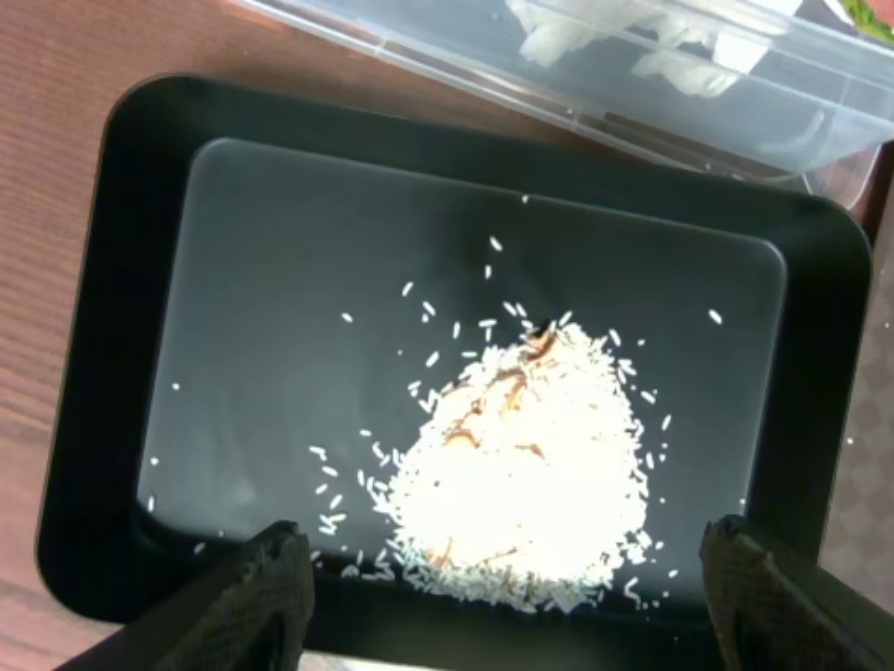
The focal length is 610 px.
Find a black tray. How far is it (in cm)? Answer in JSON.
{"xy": [284, 204], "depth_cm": 24.0}
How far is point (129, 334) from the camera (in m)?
0.223
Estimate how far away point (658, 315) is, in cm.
25.1
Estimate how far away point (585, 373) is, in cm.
24.8
